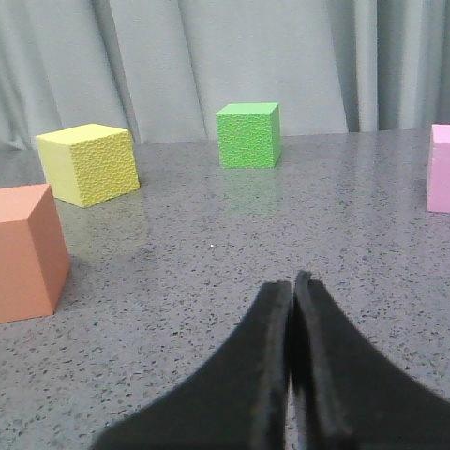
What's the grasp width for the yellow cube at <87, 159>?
about 84 millimetres
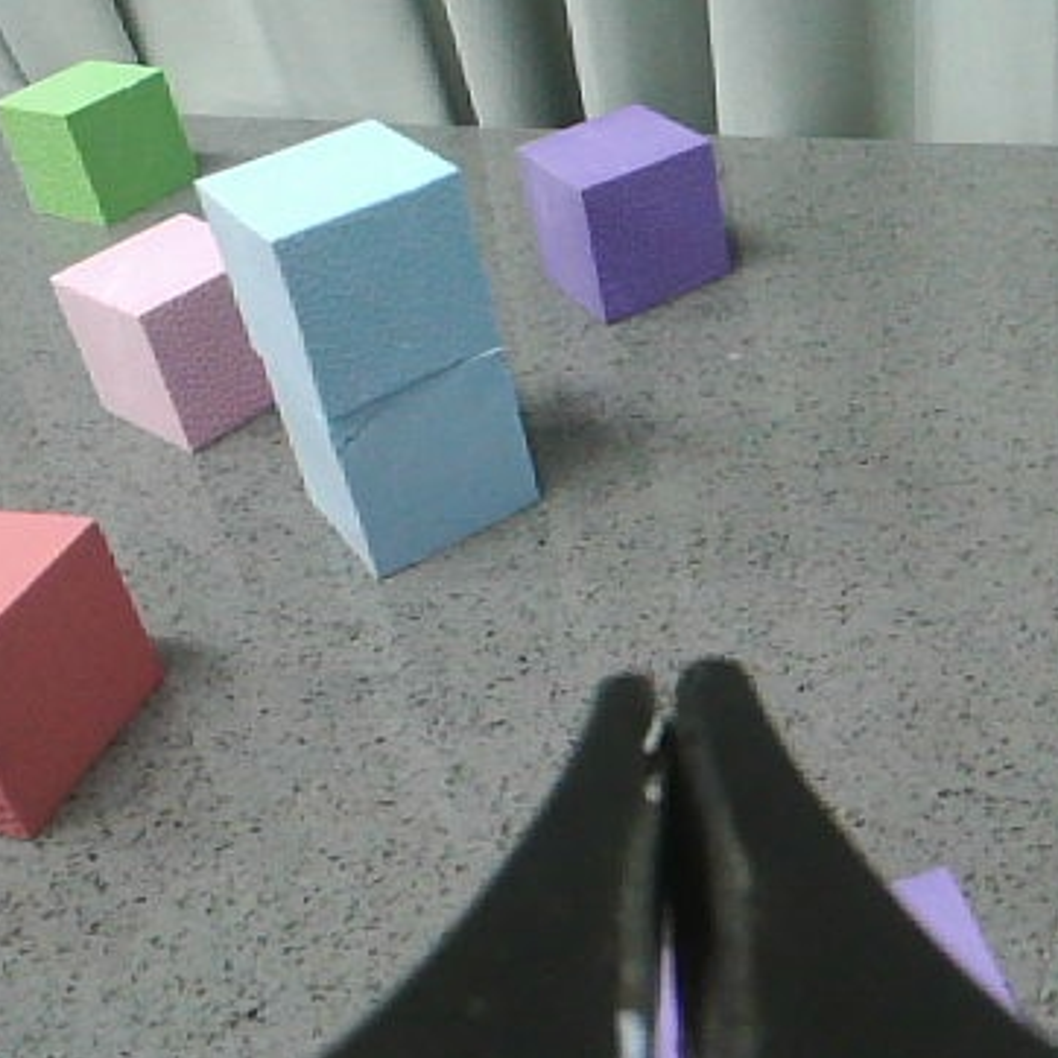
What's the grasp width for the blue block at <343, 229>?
about 77 millimetres
